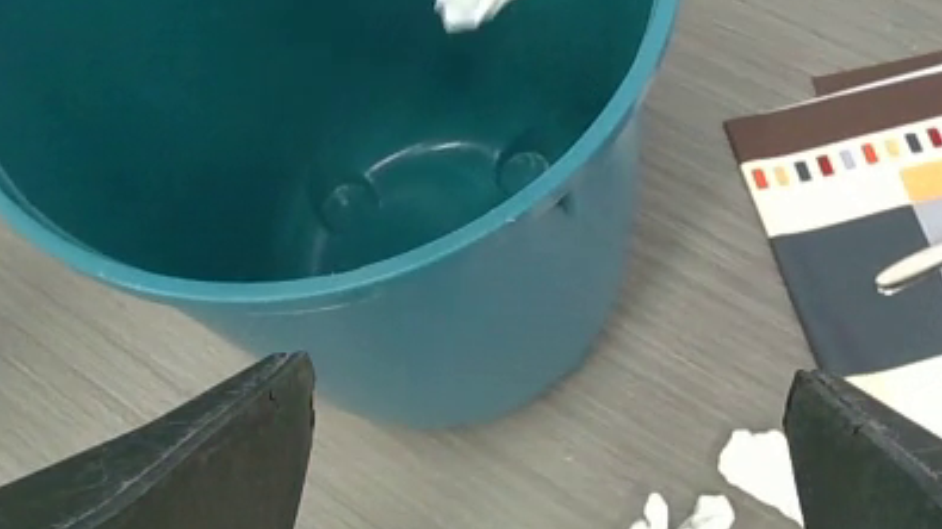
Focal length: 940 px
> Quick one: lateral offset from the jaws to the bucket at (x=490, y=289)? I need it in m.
0.022 left
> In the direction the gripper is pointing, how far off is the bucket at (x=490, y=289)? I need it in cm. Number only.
11.1
